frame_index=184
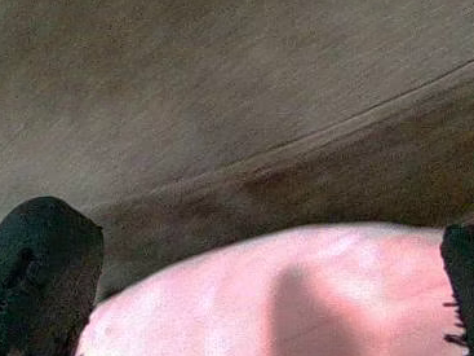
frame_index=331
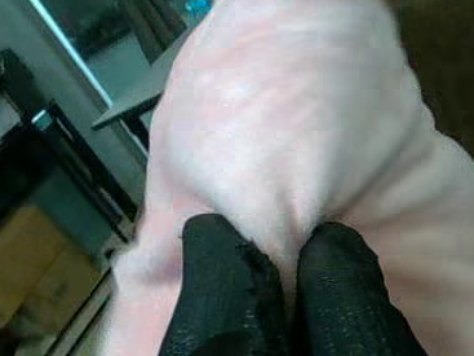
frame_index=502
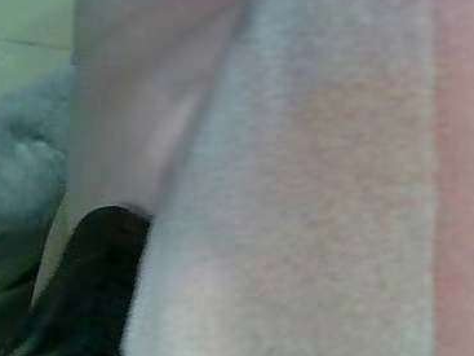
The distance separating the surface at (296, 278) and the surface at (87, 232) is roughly 3.7 centimetres.
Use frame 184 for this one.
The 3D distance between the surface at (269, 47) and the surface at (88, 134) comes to 7.9 centimetres.
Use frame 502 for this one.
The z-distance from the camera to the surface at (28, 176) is 48.5 centimetres.
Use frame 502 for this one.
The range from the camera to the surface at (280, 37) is 5.8 centimetres.
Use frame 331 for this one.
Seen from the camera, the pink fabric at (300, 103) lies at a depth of 10.4 centimetres.
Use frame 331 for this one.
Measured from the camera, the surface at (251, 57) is 12.2 centimetres away.
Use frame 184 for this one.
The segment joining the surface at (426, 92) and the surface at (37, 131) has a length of 14.8 centimetres.
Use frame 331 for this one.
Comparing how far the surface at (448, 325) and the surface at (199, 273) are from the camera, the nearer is the surface at (199, 273).
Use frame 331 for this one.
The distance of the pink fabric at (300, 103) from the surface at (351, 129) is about 1.1 centimetres.
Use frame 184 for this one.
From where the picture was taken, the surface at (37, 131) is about 20.7 centimetres away.
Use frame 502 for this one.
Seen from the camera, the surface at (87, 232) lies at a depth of 7.8 centimetres.
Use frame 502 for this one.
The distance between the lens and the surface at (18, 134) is 49.0 centimetres.
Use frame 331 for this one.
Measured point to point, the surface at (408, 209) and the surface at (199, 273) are 5.4 centimetres apart.
